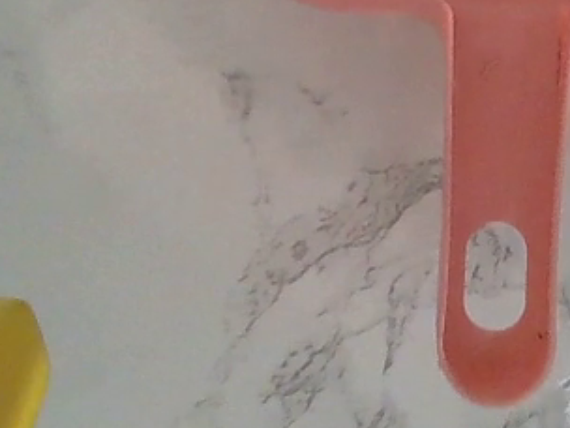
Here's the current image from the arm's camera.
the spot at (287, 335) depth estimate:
21.1 centimetres
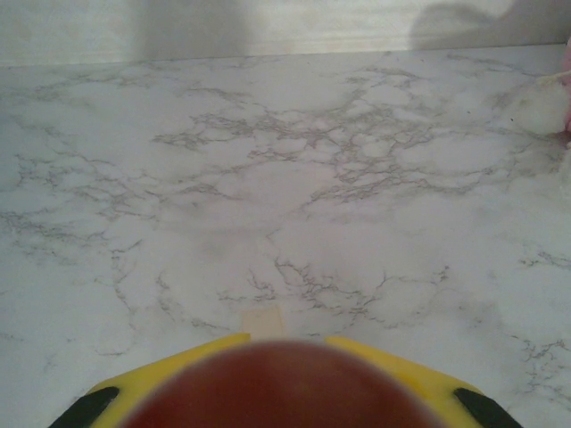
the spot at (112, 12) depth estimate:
44.5 centimetres
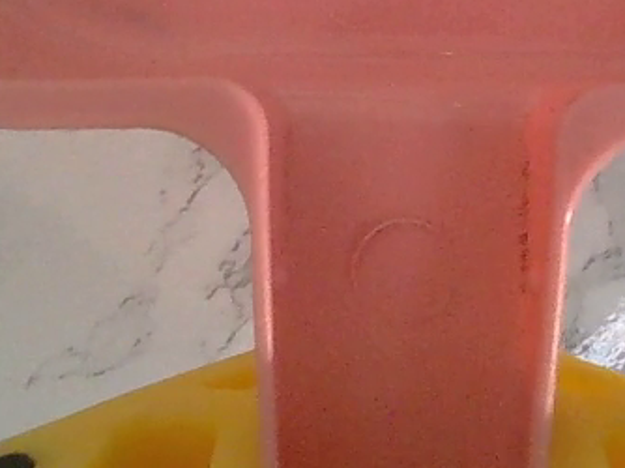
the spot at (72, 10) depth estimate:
9.4 centimetres
